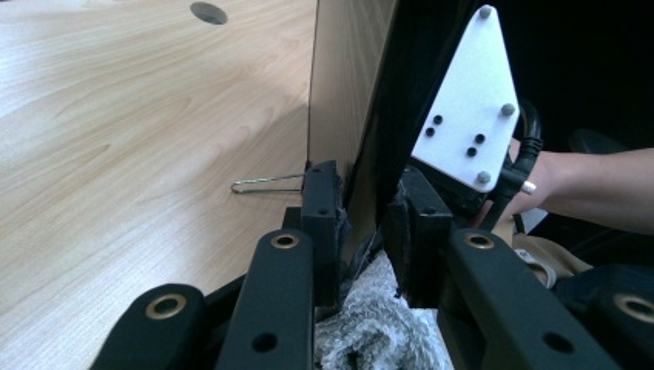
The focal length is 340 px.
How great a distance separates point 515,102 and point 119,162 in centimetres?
28.5

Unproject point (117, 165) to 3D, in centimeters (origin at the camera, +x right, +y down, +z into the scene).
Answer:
(-17.0, -1.5, 27.2)

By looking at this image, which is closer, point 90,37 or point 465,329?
point 465,329

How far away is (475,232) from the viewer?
0.076 m

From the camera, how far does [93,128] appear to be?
11.10 inches

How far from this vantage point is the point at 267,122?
0.377m

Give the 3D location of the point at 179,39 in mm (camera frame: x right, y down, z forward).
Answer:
(-173, -173, 395)

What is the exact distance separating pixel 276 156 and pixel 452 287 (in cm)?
29.4

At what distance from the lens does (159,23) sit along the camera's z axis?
15.62 inches

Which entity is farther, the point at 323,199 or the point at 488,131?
the point at 488,131

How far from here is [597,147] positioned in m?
0.448

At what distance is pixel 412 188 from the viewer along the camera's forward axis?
0.092 meters

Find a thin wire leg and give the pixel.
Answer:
(264, 179)

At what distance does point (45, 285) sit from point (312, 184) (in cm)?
21.3

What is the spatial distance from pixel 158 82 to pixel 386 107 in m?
0.341

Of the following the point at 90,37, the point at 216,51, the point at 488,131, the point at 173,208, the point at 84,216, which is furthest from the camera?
the point at 216,51

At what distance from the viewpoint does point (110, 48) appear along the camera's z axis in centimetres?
34.2

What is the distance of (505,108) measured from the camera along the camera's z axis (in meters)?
0.145
